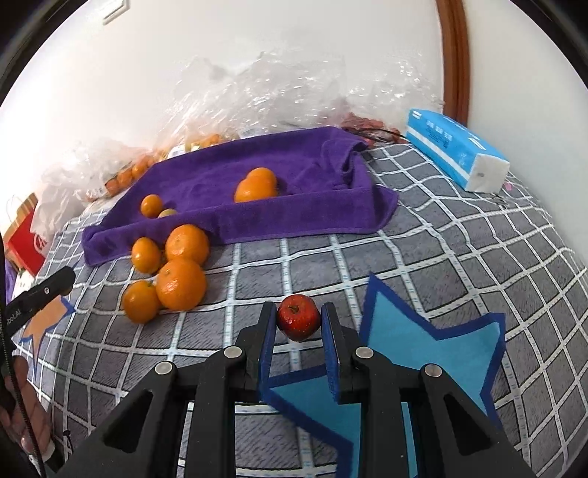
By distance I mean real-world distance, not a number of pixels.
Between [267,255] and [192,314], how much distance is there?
0.259ft

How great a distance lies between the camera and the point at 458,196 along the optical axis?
20.7 centimetres

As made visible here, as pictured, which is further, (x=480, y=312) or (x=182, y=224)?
(x=182, y=224)

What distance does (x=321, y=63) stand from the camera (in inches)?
10.26

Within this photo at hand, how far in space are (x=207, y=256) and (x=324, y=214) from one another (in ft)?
0.355

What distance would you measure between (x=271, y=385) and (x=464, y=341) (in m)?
0.120

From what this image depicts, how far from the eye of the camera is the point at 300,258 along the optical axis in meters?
0.180

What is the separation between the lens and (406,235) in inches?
6.95

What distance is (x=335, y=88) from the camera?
0.972 feet

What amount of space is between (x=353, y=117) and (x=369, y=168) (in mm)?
162

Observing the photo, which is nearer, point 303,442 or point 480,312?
point 303,442

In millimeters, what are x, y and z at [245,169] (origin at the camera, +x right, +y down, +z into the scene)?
(-71, -103, 320)

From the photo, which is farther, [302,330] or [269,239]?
[269,239]

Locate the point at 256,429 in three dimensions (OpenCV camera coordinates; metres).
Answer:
(-0.020, 0.096, 0.085)

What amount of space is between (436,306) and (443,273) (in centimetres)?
2.8

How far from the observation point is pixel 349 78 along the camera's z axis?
39.8 cm

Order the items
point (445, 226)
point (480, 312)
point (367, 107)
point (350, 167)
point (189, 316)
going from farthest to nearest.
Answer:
1. point (367, 107)
2. point (350, 167)
3. point (445, 226)
4. point (189, 316)
5. point (480, 312)

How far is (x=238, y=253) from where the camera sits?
0.197m

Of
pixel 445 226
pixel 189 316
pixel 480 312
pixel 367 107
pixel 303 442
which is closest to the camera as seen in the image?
pixel 303 442

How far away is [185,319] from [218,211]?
93 millimetres

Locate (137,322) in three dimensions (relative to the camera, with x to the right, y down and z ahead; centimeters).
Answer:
(-12.3, 6.3, 13.9)

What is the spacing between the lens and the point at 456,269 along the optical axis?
135 mm

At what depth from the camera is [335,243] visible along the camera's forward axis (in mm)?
186
